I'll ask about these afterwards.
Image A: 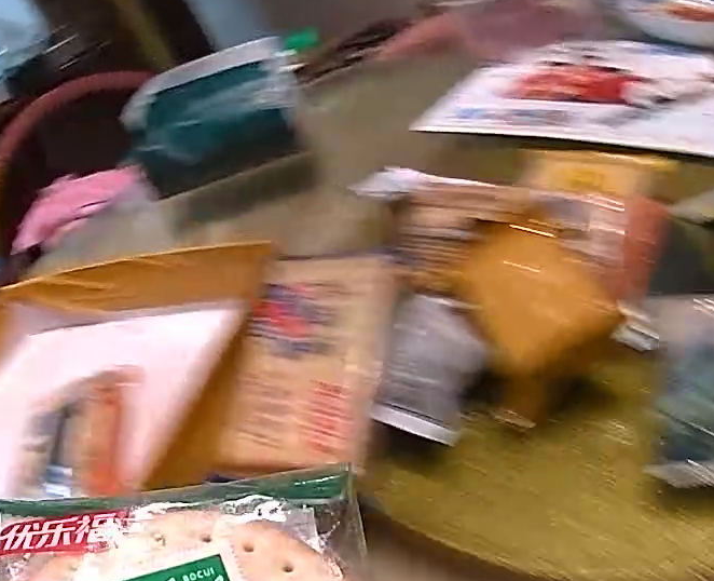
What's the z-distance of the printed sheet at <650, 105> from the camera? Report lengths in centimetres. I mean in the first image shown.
43.4 cm
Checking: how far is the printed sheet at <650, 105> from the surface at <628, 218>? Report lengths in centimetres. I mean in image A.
20.5 cm
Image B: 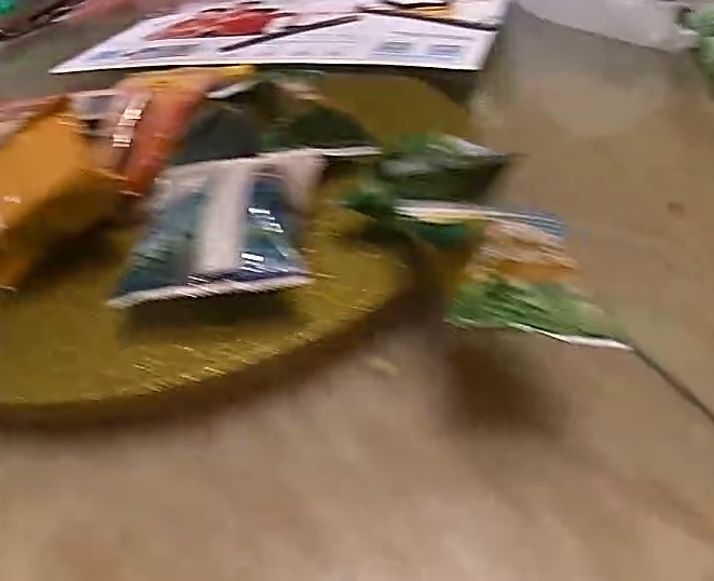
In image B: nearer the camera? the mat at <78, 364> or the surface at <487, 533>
the surface at <487, 533>
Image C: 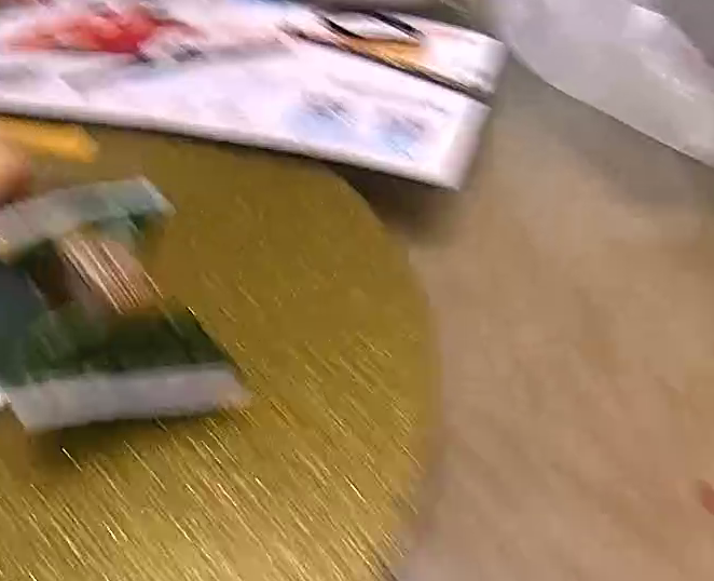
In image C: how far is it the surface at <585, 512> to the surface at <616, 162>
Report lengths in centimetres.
20.7 cm
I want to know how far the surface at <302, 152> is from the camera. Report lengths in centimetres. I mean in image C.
25.4 cm
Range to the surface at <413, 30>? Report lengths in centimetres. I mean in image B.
45.4 cm
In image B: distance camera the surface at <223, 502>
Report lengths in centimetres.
19.0 cm
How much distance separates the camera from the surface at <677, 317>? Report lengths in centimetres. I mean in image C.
24.2 cm
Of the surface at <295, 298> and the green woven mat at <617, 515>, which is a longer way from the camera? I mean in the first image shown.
the surface at <295, 298>
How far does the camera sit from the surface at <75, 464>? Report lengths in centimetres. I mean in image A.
26.7 cm
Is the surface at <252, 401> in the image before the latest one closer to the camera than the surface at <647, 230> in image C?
yes
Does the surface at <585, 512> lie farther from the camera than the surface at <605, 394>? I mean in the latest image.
no
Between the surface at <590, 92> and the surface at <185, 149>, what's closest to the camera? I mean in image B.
the surface at <185, 149>
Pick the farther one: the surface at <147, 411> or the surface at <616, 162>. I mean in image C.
the surface at <616, 162>
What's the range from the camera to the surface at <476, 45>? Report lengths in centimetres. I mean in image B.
42.2 cm
